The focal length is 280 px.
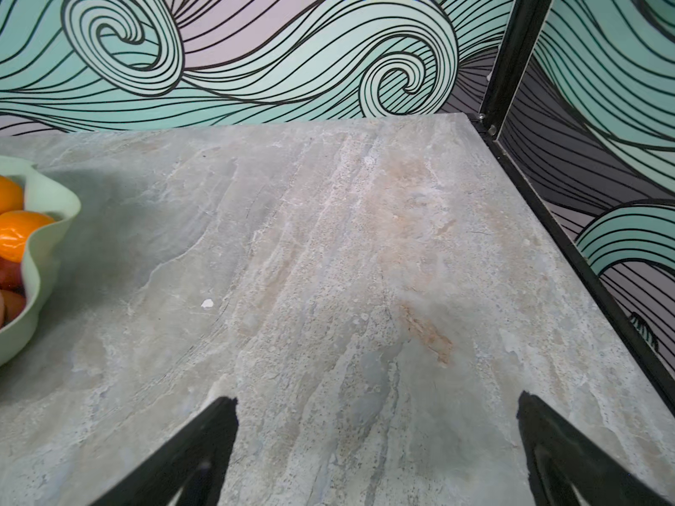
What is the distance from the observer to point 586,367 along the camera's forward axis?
0.185 m

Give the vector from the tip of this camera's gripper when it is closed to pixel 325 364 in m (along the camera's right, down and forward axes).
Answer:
(-0.018, 0.024, 0.109)

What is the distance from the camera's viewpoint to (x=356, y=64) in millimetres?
382

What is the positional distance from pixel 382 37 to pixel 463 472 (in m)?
0.432

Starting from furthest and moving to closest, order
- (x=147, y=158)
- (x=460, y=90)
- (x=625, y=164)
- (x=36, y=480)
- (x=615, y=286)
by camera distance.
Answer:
1. (x=460, y=90)
2. (x=147, y=158)
3. (x=615, y=286)
4. (x=625, y=164)
5. (x=36, y=480)

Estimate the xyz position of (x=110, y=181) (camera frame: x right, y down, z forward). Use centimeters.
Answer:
(-23.4, -7.0, 33.3)

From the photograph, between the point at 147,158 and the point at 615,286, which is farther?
the point at 147,158

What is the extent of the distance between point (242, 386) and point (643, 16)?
43.2 cm

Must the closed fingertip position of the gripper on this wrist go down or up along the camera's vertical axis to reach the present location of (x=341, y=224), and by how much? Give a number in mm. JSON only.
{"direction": "up", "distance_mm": 75}

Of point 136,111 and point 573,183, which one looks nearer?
point 573,183

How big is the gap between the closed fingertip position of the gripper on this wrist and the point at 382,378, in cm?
10.6

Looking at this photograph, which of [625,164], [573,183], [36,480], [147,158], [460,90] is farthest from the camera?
[460,90]

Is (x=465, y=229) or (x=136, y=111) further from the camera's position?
(x=136, y=111)

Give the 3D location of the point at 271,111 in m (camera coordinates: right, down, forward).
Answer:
(-0.089, -0.189, 0.419)

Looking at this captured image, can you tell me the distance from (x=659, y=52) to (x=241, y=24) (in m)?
0.419

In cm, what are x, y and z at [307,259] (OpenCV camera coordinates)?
(-2.4, 0.5, 25.8)

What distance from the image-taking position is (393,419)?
17.9 cm

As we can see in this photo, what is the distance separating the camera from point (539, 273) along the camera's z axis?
0.233 metres

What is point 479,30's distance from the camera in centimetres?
35.5

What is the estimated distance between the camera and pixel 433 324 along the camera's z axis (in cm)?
21.4

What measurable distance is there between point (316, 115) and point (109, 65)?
24.4 cm

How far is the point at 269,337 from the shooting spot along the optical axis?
0.218 metres

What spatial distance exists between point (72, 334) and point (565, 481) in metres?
0.294

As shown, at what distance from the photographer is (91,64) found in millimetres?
374

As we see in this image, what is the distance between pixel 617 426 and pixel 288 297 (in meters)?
0.242

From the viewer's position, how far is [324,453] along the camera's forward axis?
0.173 meters

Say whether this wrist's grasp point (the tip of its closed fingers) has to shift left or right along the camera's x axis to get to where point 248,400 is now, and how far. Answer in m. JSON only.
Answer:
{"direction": "left", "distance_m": 0.067}
